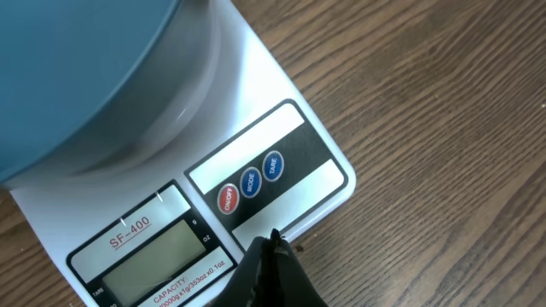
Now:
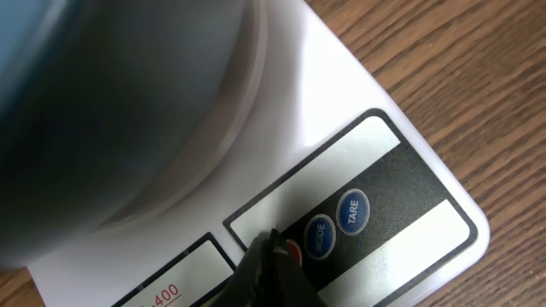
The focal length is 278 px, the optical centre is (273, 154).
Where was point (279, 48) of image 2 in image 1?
[228, 54]
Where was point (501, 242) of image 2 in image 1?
[366, 190]
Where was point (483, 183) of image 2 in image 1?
[358, 153]
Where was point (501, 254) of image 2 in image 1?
[366, 198]
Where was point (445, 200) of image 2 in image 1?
[330, 159]
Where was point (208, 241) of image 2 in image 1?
[172, 185]
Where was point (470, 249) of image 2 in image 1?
[344, 190]
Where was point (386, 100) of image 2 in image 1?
[296, 93]
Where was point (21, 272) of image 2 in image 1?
[1, 222]
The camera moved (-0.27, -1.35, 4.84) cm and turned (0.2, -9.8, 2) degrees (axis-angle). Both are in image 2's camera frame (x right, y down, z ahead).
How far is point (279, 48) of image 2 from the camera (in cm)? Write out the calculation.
In image 1: (228, 54)
Lens distortion: small
With the camera's turn undone = (228, 54) rotated by (-0.2, 9.8, -2) degrees = (273, 57)
Parallax in y = 57 - 48 = 9 px, too small to triangulate
Depth ≈ 10.2 cm
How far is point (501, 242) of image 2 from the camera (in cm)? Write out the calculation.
In image 1: (366, 190)
Lens distortion: small
With the camera's turn undone = (366, 190) rotated by (-0.2, 9.8, -2) degrees = (424, 189)
Parallax in x = 424 - 501 = -77 px
Pixels from centre = 424 - 273 = 151 px
Depth = (focal length * move right - pixels from centre * move ahead) / parallax = (278 * (-0.27) - 151 * 4.84) / (-77) = (-75.06 - 730.84) / (-77) = -805.9 / (-77) = 10.5 cm
